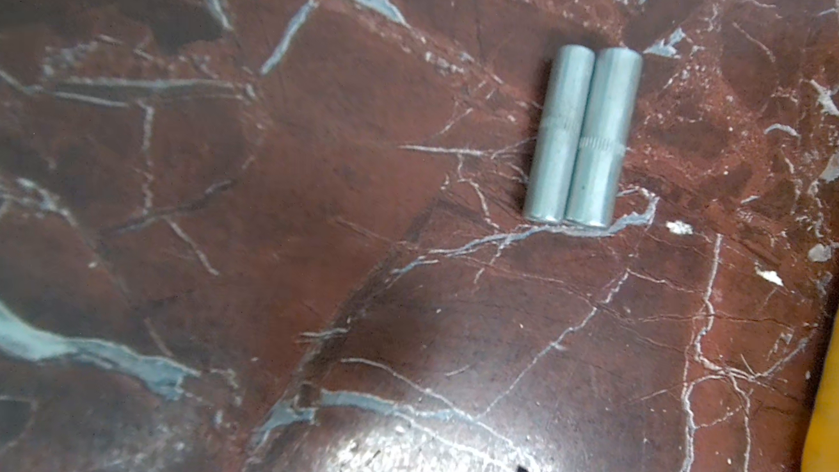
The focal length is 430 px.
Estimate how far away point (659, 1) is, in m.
0.140
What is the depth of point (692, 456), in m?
0.163
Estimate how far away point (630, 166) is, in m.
0.142
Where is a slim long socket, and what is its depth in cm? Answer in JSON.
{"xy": [576, 57], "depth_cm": 12.1}
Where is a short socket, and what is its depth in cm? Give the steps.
Position in the image: (618, 63)
Endpoints: (581, 132), (626, 141)
Size in pixels = sqrt((626 - 581)^2 + (141 - 132)^2) = 46 px
Real size: about 1.3 cm
Distance from the camera = focal length * real size / size in pixels = 430 * 1.3 / 46 = 12.2 cm
